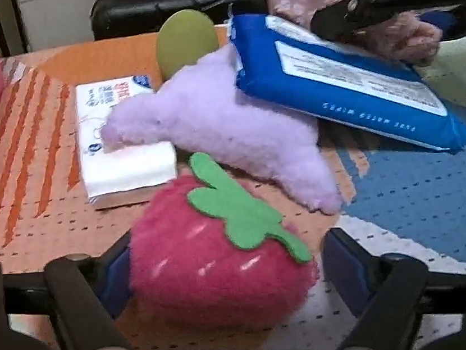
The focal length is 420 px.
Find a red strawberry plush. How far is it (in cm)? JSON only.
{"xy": [191, 277], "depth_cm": 12.1}
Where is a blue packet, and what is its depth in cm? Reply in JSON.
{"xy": [294, 69], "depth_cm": 17.8}
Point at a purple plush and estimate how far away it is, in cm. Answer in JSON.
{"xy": [200, 113], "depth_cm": 17.6}
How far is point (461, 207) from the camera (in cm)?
17.4
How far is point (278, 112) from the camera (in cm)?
17.8
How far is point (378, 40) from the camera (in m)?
0.221
